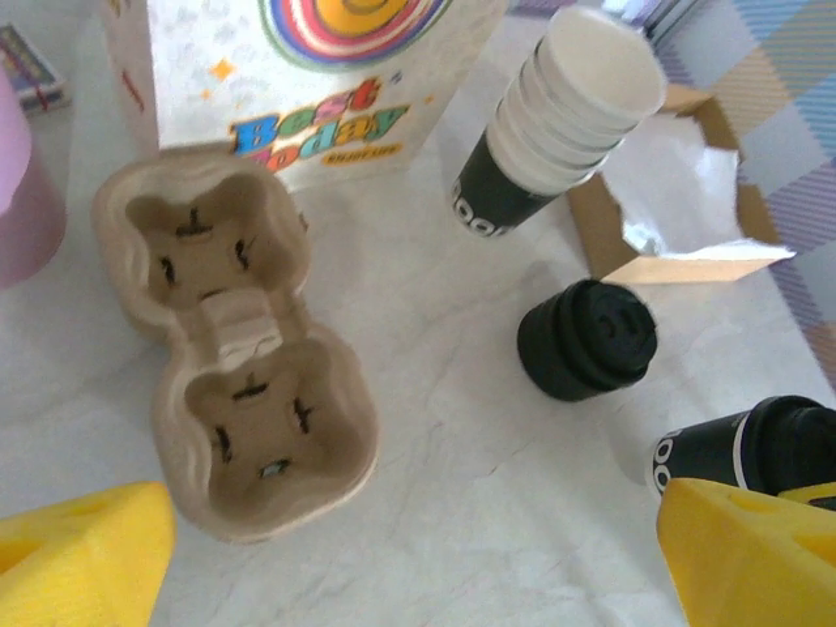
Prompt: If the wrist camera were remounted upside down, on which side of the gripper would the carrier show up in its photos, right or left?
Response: right

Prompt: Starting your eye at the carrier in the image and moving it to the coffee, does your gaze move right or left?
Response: right

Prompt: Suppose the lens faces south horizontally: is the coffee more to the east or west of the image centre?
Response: west

